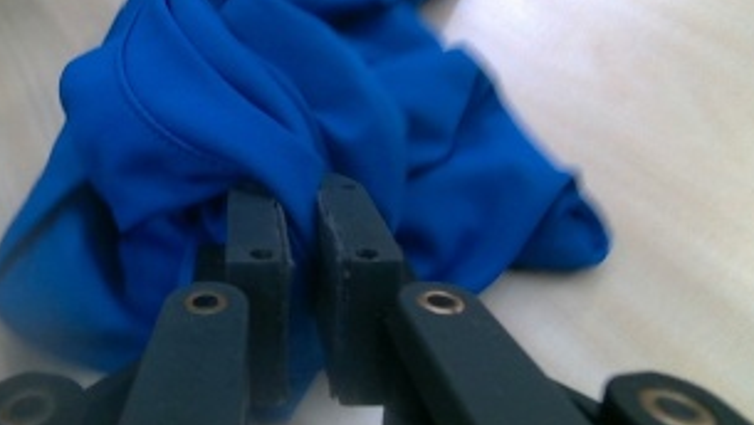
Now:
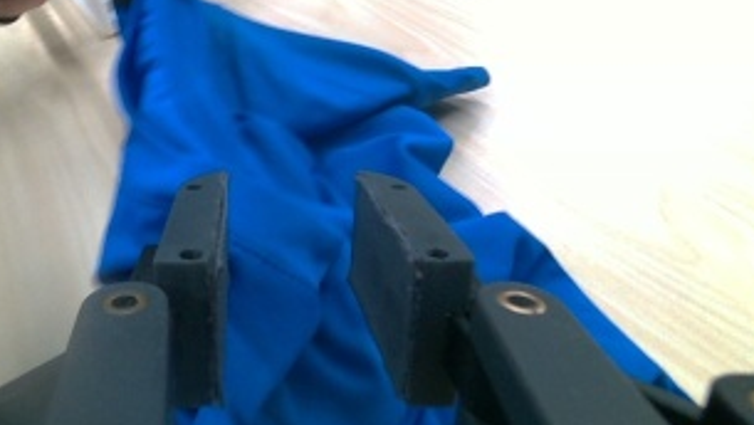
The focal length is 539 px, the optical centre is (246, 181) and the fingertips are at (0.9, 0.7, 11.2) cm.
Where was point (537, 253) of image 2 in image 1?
[484, 91]
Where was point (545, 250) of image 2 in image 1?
[490, 88]
